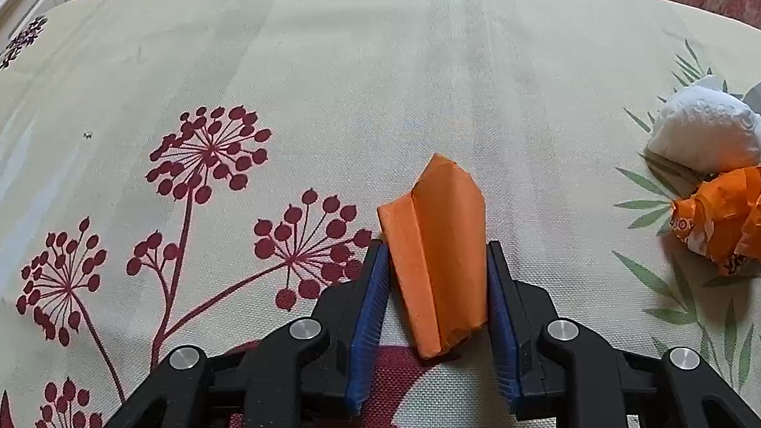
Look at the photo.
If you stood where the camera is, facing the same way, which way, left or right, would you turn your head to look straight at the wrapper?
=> right
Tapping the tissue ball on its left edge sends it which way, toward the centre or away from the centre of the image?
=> away from the centre
